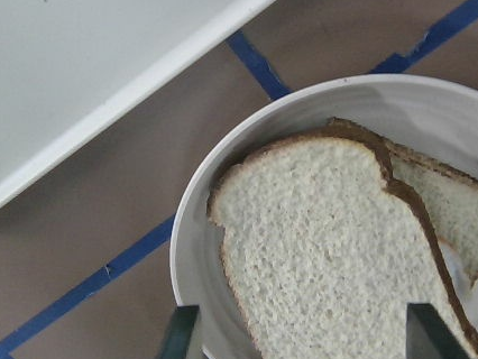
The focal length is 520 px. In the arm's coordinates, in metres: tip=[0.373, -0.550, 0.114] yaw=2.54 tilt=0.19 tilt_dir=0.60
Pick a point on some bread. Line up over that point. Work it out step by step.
Bread: pixel (330, 248)
Going straight down, the gripper lands at: (301, 216)
Offset right in the image ~ 0.014 m
Offset up in the image ~ -0.015 m
Image right, in the arm's axes = (cos(yaw), sin(yaw)) = (cos(2.54), sin(2.54)) = (-0.824, 0.566)
Image up, in the arm's axes = (-sin(yaw), cos(yaw)) = (-0.566, -0.824)
Move = offset right * image right + offset up * image up = 0.014 * (-0.824, 0.566) + (-0.015) * (-0.566, -0.824) = (-0.003, 0.020) m
Target = tip + move = (0.373, -0.550) + (-0.003, 0.020) = (0.370, -0.530) m
Distance to move = sqrt((-0.003)**2 + 0.020**2) = 0.02022 m
Lined up before moving (within 0.02 m)? 0.02022 >= 0.02, so no
